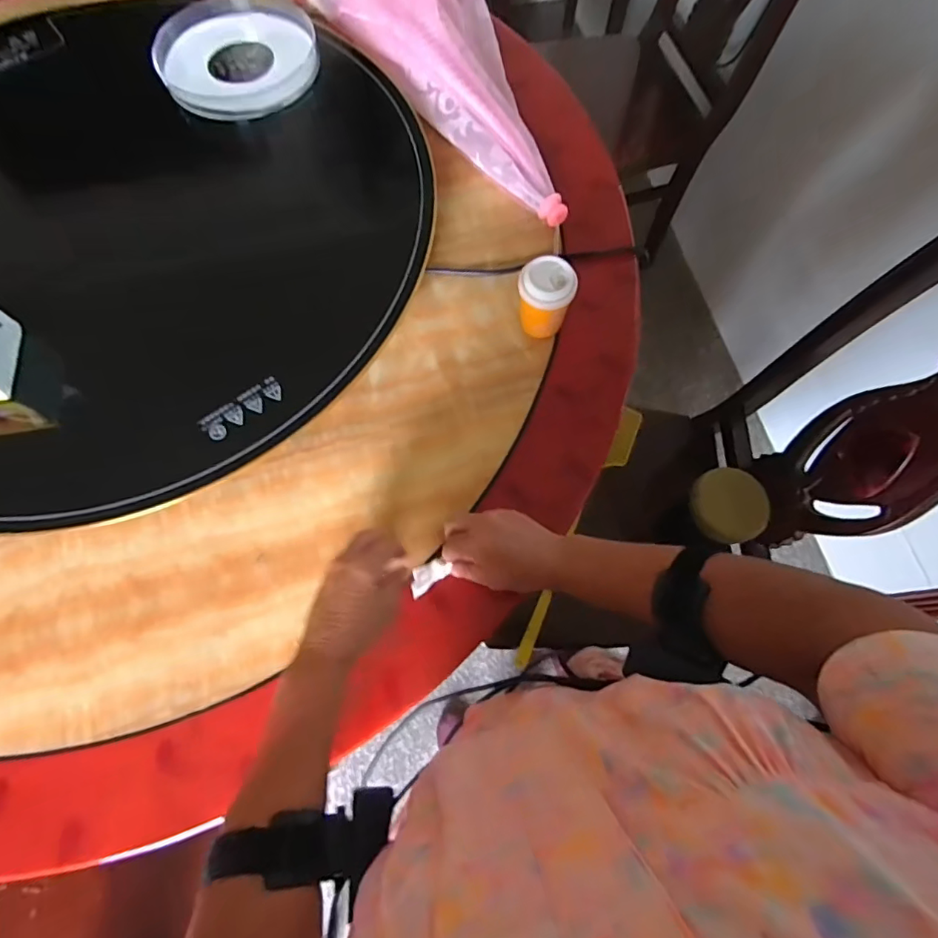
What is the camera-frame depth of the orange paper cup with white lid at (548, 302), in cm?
56.0
